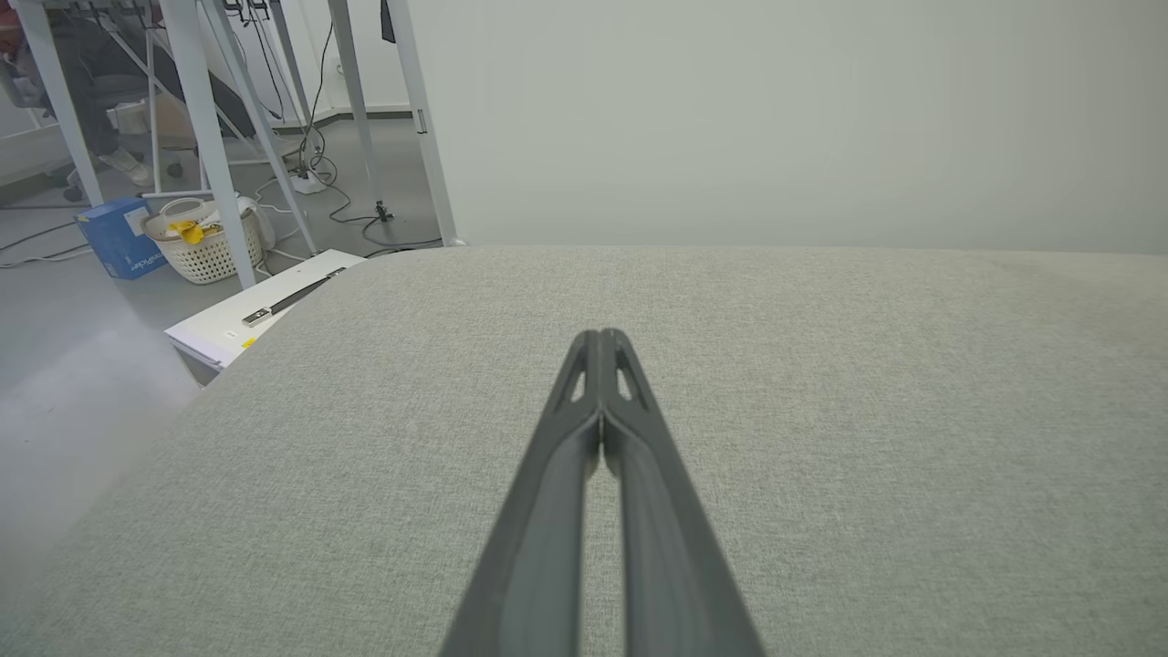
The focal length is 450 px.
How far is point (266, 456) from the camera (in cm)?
25.5
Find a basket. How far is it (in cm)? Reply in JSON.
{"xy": [201, 261], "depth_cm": 115.2}
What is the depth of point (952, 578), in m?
0.179
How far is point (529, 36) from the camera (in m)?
0.477
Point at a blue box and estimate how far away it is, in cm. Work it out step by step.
Position in the image: (128, 252)
Endpoints: (107, 203), (139, 275)
Span in the image = √((139 − 107)² + (275 − 203)²) = 79 px
True span ≈ 21.4 cm
Distance = focal length × true span / span in the image = 450 × 21.4 / 79 = 121.9 cm
